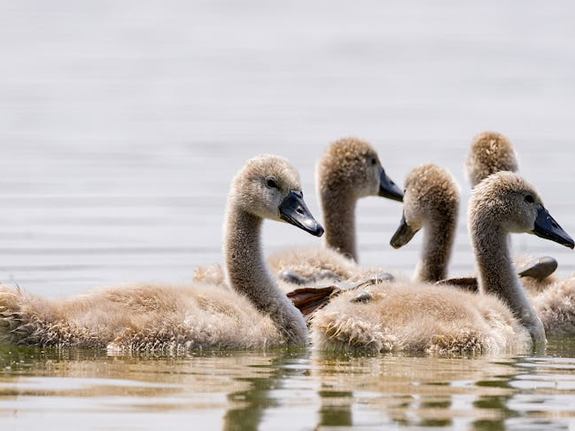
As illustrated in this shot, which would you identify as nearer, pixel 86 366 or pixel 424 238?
pixel 86 366

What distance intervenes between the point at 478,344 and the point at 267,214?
1.92 metres

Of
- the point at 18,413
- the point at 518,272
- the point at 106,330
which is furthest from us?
the point at 518,272

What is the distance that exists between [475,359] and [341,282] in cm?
222

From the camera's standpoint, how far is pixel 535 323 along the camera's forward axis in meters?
11.9

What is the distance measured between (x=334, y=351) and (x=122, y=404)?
2.17m

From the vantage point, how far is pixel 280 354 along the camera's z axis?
1139 cm

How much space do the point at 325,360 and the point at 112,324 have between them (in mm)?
1457

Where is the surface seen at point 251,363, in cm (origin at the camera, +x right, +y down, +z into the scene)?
(-24, 99, 1081)

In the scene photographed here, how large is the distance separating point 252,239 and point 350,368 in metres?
1.72

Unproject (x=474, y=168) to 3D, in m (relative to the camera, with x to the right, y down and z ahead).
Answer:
(1.64, -0.41, 14.21)

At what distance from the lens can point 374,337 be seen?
35.6ft

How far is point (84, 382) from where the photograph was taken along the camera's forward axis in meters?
9.94

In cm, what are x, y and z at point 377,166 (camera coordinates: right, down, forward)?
(85, -46, 1529)

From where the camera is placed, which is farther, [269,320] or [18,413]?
[269,320]

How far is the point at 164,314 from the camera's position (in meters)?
11.0

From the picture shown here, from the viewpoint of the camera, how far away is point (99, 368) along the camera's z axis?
10.4 m

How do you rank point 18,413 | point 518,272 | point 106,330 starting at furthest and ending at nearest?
point 518,272 > point 106,330 > point 18,413

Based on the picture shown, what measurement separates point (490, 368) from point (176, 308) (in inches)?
85.6

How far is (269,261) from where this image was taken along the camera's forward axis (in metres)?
13.9

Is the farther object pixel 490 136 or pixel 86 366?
pixel 490 136

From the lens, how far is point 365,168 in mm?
15207

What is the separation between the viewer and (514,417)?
9.19m
